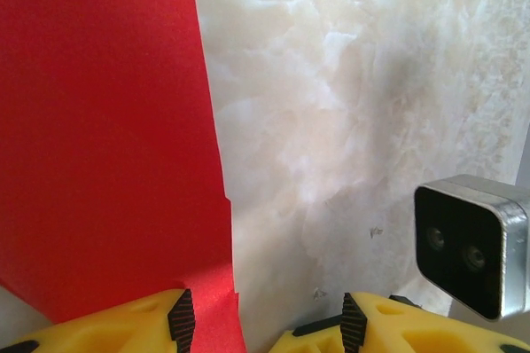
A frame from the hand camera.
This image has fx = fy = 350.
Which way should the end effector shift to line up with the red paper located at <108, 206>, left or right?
Left
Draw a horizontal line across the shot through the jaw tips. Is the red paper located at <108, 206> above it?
Yes
